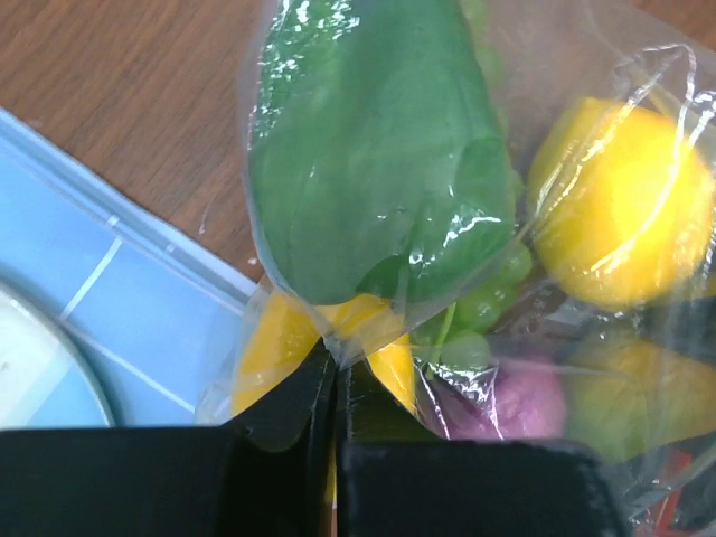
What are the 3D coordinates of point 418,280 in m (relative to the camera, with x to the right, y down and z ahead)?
(0.017, 0.003, 0.135)

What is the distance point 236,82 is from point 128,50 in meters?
0.044

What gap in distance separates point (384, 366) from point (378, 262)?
0.122ft

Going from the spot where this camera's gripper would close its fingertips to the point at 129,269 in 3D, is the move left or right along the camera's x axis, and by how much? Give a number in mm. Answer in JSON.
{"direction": "left", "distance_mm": 96}

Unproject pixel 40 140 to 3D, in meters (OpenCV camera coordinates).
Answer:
(-0.133, -0.054, 0.176)

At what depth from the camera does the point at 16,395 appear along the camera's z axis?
0.191 meters

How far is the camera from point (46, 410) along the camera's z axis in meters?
0.195

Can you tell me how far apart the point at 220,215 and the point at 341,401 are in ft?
0.428

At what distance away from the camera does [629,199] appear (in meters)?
0.162

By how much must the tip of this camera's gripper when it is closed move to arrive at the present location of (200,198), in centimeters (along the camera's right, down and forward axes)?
(-6.4, -5.7, 4.3)

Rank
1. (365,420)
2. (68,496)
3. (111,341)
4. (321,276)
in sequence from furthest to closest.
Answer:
(111,341)
(321,276)
(365,420)
(68,496)

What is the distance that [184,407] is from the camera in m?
0.209

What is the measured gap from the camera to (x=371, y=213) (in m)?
0.132

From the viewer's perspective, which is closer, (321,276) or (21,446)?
(21,446)

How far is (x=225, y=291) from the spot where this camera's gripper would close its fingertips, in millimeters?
77

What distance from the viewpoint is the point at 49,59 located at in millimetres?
171

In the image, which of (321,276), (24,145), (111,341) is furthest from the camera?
(111,341)

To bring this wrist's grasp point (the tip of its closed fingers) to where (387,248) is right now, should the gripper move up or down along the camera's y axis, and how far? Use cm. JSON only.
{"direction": "up", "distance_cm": 3.1}

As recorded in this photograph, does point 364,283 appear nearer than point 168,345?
Yes

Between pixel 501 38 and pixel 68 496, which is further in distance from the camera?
pixel 501 38

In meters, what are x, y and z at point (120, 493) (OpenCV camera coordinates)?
(-0.017, 0.016, 0.030)

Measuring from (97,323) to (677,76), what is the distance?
11.21 inches

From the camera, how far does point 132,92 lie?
0.582ft

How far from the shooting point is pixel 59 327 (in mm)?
192

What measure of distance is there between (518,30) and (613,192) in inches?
3.25

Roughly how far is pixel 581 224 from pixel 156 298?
0.602 feet

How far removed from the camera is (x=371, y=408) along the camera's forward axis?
85 millimetres
